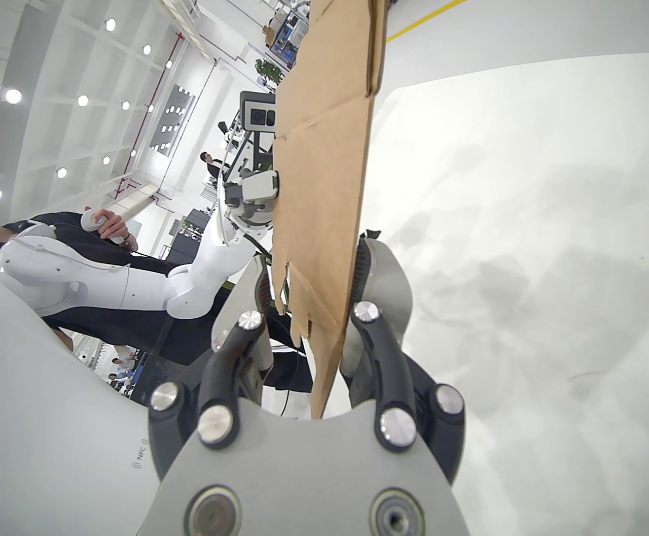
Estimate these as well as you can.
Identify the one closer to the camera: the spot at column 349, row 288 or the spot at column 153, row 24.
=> the spot at column 349, row 288
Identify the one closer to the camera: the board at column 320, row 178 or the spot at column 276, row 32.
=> the board at column 320, row 178
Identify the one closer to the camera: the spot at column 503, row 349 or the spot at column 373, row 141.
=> the spot at column 503, row 349
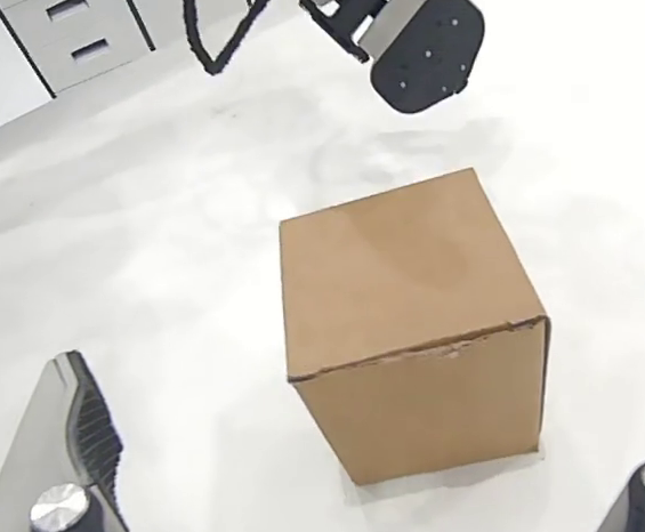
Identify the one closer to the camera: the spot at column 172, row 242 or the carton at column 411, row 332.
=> the carton at column 411, row 332
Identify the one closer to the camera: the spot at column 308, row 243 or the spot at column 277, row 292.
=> the spot at column 308, row 243
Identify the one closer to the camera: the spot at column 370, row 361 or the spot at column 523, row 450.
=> the spot at column 370, row 361
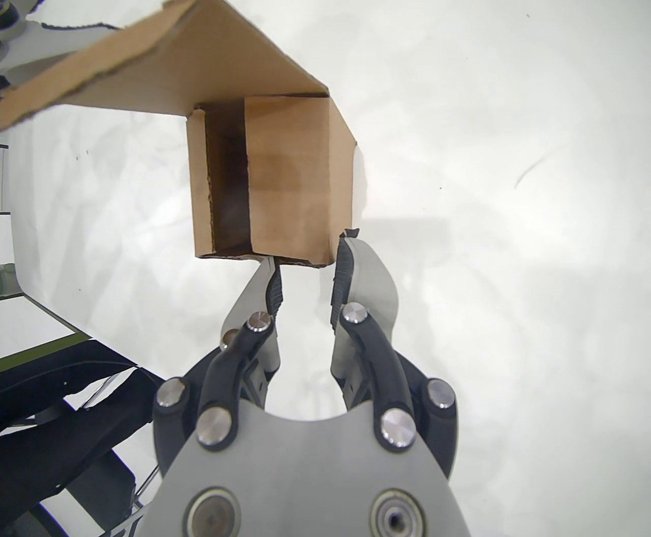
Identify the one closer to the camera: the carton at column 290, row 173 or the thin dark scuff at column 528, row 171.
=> the carton
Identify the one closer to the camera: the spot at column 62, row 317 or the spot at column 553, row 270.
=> the spot at column 553, row 270
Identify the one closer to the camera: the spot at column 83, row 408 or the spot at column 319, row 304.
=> the spot at column 319, row 304
